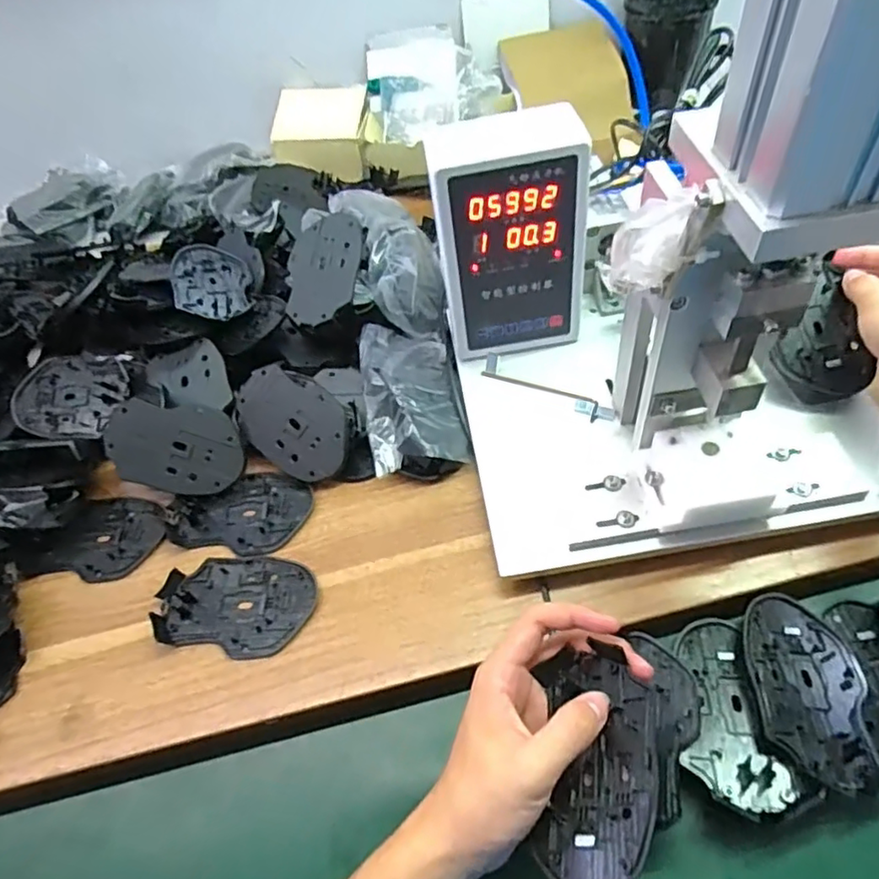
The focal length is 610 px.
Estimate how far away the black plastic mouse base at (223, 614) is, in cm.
44.8
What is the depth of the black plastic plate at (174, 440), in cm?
50.2
